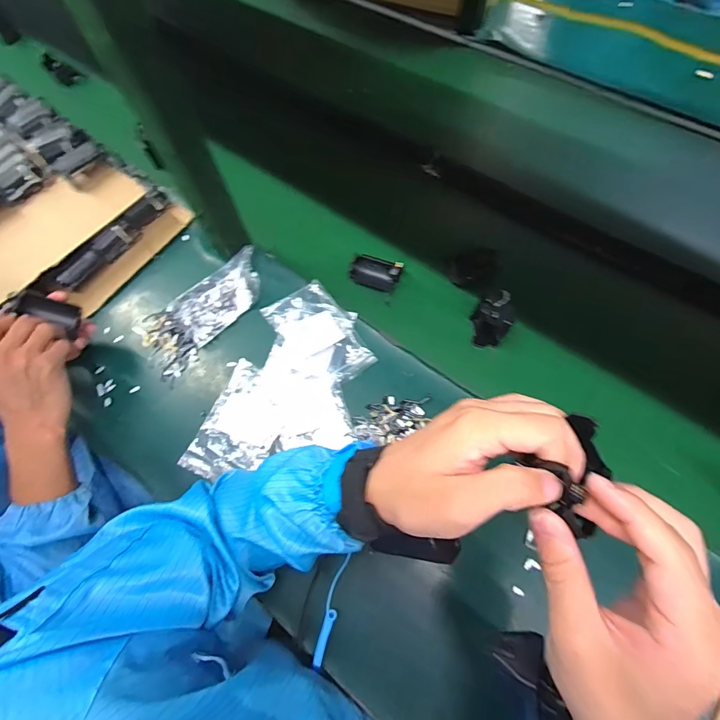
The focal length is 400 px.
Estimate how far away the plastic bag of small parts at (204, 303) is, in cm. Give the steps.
Edges: (149, 355), (259, 277)
Physical size: about 19.5 cm
Size in the image = sqrt((259 - 149)^2 + (355 - 277)^2) = 135 px
Distance from the camera = focal length * physical size / size in the image = 400 * 19.5 / 135 = 57.8 cm
